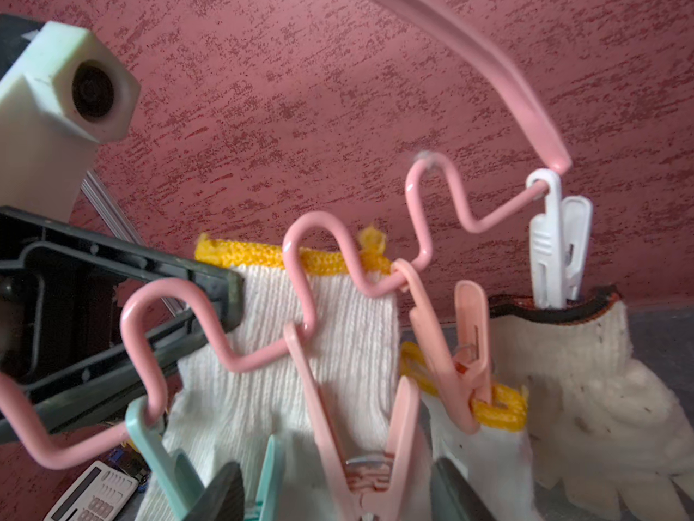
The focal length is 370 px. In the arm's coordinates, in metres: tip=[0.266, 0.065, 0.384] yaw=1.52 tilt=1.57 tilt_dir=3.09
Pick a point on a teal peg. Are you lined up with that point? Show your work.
Teal peg: at (158, 451)
Spot straight below the gripper: (342, 490)
Error right in the image ~ -0.042 m
Error up in the image ~ 0.005 m
Image right, in the arm's axes = (cos(yaw), sin(yaw)) = (cos(1.52), sin(1.52)) = (0.051, 0.999)
Image up, in the arm's axes = (-sin(yaw), cos(yaw)) = (-0.999, 0.051)
Move = error right * image right + error up * image up = -0.042 * (0.051, 0.999) + 0.005 * (-0.999, 0.051) = (-0.007, -0.042) m
Goal = tip + move = (0.266, 0.065) + (-0.007, -0.042) = (0.259, 0.023) m
Distance to move = sqrt((-0.007)**2 + (-0.042)**2) = 0.043 m
Lined up (within 0.02 m)? 0.043 >= 0.02, so no
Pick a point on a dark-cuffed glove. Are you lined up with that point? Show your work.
Dark-cuffed glove: at (611, 405)
Spot straight below the gripper: (342, 490)
Error right in the image ~ 0.111 m
Error up in the image ~ 0.083 m
Image right, in the arm's axes = (cos(yaw), sin(yaw)) = (cos(1.52), sin(1.52)) = (0.051, 0.999)
Image up, in the arm's axes = (-sin(yaw), cos(yaw)) = (-0.999, 0.051)
Move = error right * image right + error up * image up = 0.111 * (0.051, 0.999) + 0.083 * (-0.999, 0.051) = (-0.077, 0.115) m
Goal = tip + move = (0.266, 0.065) + (-0.077, 0.115) = (0.189, 0.180) m
Distance to move = sqrt((-0.077)**2 + 0.115**2) = 0.138 m
Lined up (within 0.02 m)? 0.138 >= 0.02, so no
